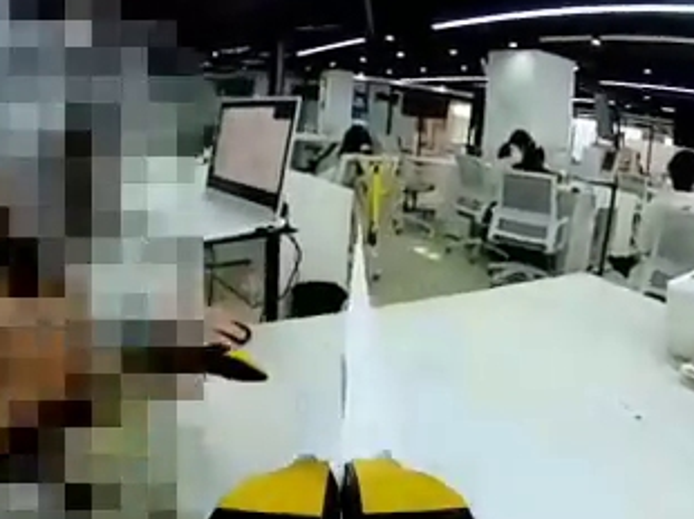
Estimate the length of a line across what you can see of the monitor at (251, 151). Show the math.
Actual size ≈ 21.8 cm
Opposite edges: (242, 198), (261, 99)
Size in the image = √((261 - 242)² + (198 - 99)²) = 101 px
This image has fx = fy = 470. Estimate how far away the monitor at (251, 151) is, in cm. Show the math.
Depth = focal length · actual size / size in the image = 470 · 21.8 / 101 = 101.4 cm
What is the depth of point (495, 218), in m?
3.334
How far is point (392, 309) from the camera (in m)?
0.904
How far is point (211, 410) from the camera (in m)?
0.542
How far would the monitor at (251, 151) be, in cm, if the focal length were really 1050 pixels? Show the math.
Depth = focal length · actual size / size in the image = 1050 · 21.8 / 101 = 226.6 cm
